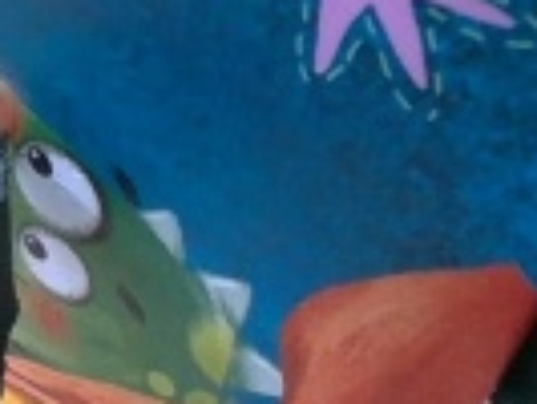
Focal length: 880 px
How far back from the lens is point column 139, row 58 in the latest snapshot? 8.7 centimetres, roughly.
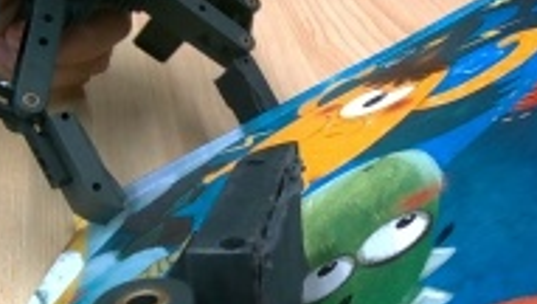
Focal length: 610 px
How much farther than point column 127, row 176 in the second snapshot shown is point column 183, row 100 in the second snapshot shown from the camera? About 4.5 centimetres further away.
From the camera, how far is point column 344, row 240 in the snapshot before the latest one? It's about 7.4 centimetres away.
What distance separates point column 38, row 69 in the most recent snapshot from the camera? Somewhere near 21.7 centimetres.
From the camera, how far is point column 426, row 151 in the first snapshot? I'd estimate 6.9 centimetres.
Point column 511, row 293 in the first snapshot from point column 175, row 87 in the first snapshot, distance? Looks like 3.4 centimetres.
